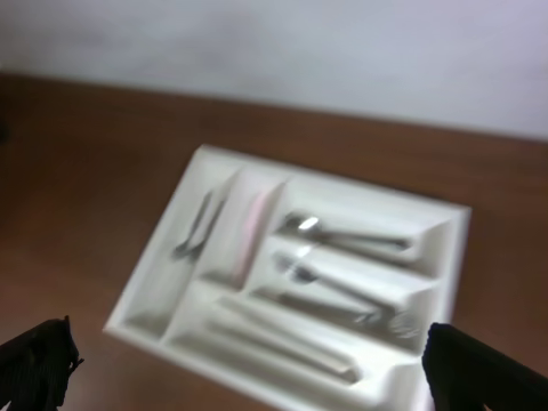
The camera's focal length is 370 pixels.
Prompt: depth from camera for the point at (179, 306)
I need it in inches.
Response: 21.3 inches

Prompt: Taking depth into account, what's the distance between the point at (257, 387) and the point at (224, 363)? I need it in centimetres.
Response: 6.7 centimetres

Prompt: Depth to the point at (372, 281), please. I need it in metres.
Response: 0.554 metres

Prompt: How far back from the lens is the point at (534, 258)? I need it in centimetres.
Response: 55.4 centimetres

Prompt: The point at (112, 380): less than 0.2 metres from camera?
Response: no

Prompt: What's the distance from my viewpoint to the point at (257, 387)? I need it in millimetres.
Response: 469 millimetres

